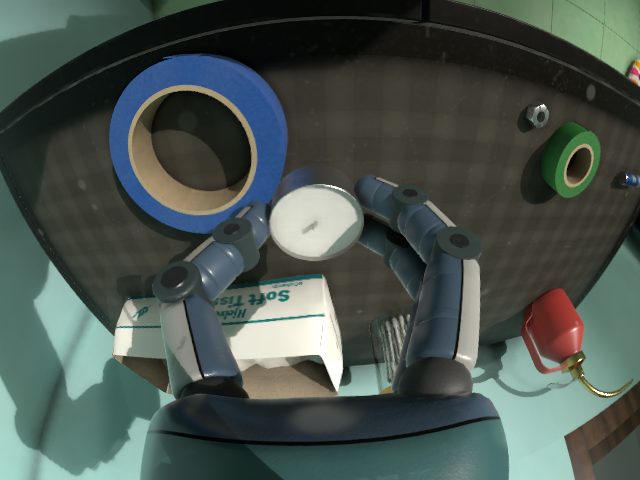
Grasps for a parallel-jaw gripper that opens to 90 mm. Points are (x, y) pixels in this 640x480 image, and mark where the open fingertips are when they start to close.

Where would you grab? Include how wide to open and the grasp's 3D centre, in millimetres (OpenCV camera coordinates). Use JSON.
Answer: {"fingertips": [[525, 138], [543, 89]], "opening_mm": 41, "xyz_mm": [155, -91, 141]}

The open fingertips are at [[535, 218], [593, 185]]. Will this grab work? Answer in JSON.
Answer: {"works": false, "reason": "misses"}

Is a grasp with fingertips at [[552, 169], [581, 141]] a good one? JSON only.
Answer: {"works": false, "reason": "too_narrow"}

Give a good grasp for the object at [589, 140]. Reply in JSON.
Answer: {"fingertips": [[546, 197], [587, 115]]}

